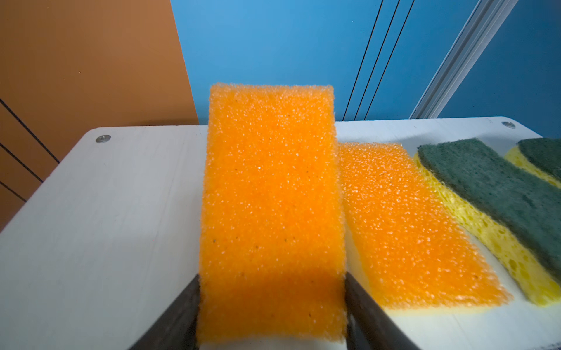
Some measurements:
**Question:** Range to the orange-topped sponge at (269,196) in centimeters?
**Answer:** 9

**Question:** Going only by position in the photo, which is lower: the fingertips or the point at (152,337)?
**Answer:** the point at (152,337)

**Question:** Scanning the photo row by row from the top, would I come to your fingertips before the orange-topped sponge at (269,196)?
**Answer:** no

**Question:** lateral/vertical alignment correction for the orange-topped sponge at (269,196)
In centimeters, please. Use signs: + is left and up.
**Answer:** (0, 4)

